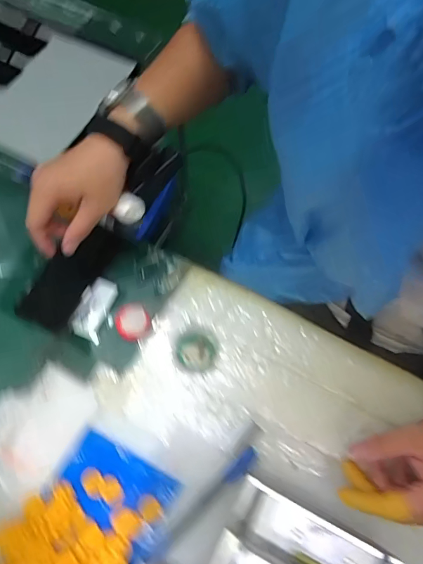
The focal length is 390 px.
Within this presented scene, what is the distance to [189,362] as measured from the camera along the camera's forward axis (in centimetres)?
43.6

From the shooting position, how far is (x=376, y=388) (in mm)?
424

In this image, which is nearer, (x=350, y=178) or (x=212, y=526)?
(x=350, y=178)

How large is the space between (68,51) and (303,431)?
2.635 ft

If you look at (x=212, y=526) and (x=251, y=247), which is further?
(x=251, y=247)

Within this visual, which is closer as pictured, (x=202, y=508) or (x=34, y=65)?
(x=202, y=508)

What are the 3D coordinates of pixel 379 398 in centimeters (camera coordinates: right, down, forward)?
(17.9, 12.4, 41.9)

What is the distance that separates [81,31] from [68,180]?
0.64m

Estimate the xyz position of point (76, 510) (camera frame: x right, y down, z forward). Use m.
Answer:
(-0.129, 0.217, 0.373)

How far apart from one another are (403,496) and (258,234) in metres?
0.34

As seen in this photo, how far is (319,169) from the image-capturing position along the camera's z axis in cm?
29.7

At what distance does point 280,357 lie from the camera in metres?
0.44

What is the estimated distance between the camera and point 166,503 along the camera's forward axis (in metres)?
0.38

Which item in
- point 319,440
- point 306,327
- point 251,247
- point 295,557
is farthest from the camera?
point 251,247

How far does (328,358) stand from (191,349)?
0.15 meters

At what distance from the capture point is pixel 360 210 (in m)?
0.29

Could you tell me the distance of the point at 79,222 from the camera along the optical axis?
15.84 inches

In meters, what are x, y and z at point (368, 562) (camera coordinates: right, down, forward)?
(0.120, 0.214, 0.300)

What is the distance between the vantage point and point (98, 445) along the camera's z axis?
40.1 centimetres

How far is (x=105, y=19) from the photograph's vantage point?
0.83 meters

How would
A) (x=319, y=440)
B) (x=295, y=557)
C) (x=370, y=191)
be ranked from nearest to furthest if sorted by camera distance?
1. (x=370, y=191)
2. (x=295, y=557)
3. (x=319, y=440)

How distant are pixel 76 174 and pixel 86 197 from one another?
2.3cm

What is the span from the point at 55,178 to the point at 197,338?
0.736 feet
